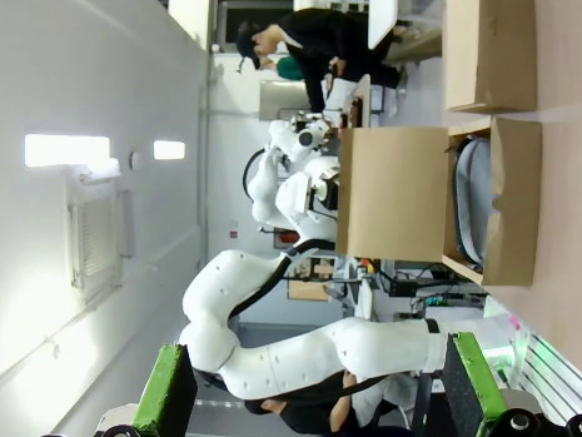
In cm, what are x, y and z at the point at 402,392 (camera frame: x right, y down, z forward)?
(71.6, 111.1, 273.3)

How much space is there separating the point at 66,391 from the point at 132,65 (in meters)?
2.47

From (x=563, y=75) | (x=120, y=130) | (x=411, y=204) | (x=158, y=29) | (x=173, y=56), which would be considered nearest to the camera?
(x=563, y=75)

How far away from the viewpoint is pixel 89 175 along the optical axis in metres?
2.79

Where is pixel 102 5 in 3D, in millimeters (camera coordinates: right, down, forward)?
(-1273, -1449, 2694)

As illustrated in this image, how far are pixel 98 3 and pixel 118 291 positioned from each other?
2104 mm

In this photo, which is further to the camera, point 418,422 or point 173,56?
point 173,56

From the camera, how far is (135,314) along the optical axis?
3.69 m

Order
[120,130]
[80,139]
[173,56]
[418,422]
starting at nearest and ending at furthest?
[418,422], [80,139], [120,130], [173,56]

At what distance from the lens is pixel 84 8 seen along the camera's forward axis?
97.19 inches

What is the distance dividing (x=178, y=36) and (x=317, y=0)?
160.8 cm

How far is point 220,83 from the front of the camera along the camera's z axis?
5736mm

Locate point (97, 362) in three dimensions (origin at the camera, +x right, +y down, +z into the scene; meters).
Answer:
(-1.347, 0.989, 2.874)

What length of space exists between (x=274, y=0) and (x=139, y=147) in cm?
326.7

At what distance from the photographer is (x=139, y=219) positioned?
3790 millimetres

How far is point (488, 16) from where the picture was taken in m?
0.58

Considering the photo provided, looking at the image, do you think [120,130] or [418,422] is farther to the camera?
[120,130]

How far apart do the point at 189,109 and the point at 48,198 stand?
3.18m

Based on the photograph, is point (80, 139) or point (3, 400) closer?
point (3, 400)

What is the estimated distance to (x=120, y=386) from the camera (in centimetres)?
329.1

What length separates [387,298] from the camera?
8.492 feet

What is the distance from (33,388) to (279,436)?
2.43 m

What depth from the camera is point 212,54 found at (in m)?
5.69
